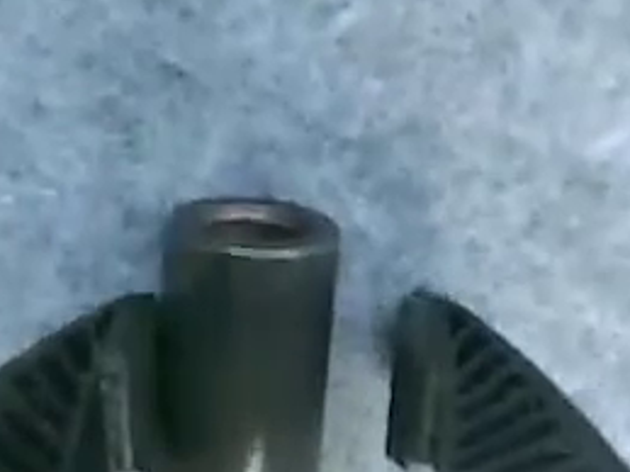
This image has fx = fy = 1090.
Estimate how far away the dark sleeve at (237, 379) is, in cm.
12.1
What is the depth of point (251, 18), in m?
0.125
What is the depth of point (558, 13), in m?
0.125
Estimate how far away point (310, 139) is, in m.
0.128
